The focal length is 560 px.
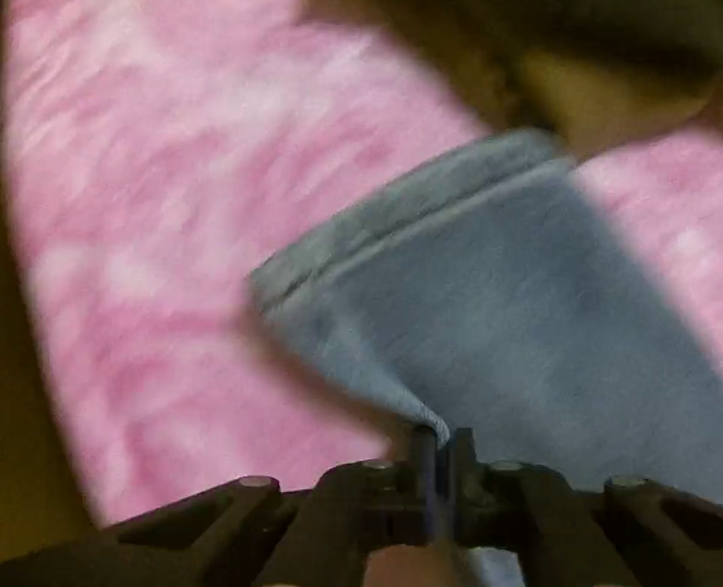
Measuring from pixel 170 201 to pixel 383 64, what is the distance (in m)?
0.117

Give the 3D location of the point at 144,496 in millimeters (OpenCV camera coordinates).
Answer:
(-68, 60, 155)

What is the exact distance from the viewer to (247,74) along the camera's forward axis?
23.6cm

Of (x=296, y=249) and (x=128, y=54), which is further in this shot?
(x=128, y=54)

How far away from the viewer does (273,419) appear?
17.0cm

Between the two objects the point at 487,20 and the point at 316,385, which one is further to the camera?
the point at 487,20

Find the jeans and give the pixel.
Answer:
(517, 305)

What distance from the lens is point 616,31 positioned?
20.1 centimetres

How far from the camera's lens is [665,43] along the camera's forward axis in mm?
207

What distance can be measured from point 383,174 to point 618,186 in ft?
0.371

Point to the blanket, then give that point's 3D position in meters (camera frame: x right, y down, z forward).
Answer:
(155,137), at (-0.086, -0.063, 0.216)

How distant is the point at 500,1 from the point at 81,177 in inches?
7.56

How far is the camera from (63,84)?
22.8 cm

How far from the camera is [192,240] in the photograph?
0.644 feet

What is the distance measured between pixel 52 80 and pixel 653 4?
275 mm

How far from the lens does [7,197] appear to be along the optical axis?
20.5 centimetres

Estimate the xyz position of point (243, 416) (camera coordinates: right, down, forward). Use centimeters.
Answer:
(-3.7, 3.8, 16.9)

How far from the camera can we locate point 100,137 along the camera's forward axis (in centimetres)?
21.4
